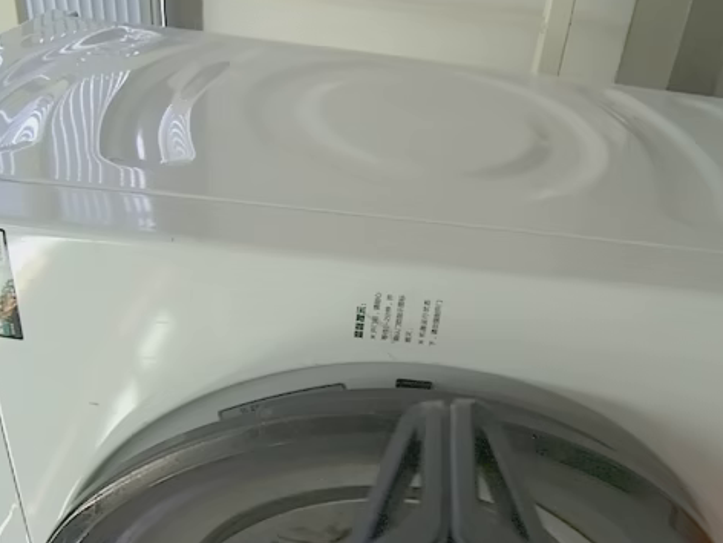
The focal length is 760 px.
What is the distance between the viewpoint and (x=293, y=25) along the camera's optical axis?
51.90 inches

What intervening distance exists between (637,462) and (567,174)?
231 mm

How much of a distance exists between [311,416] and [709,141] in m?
0.461

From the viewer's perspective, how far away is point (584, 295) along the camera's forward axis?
0.413 meters

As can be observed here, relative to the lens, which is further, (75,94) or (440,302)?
(75,94)

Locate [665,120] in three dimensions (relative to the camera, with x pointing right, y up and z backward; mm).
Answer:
(283, 141, -704)

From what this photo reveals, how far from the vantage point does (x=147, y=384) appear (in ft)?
1.477

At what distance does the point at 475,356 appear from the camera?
0.421 metres

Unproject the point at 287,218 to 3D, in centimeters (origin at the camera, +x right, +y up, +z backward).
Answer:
(-4.4, 3.0, -45.8)

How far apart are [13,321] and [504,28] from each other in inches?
42.81

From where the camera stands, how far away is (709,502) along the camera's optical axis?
445mm

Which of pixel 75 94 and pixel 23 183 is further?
pixel 75 94

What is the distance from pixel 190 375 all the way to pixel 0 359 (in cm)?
11.1

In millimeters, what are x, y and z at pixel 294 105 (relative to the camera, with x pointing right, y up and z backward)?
(-54, 134, -641)

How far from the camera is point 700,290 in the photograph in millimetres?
410

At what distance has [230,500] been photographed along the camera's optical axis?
43.8 cm

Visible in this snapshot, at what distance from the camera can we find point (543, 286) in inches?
16.30

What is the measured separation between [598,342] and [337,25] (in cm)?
104.0

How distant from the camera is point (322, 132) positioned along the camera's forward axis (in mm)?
593

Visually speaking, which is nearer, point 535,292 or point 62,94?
point 535,292

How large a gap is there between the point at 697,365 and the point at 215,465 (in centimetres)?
27.9
